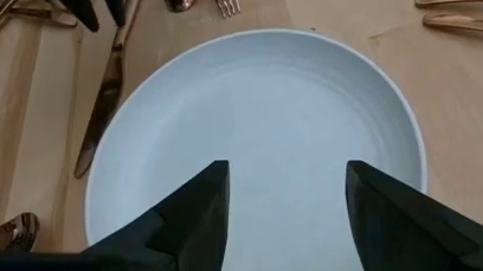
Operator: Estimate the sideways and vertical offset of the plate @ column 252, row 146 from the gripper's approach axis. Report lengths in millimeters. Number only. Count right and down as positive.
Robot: -11, 54
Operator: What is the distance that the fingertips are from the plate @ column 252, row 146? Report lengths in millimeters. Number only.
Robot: 139
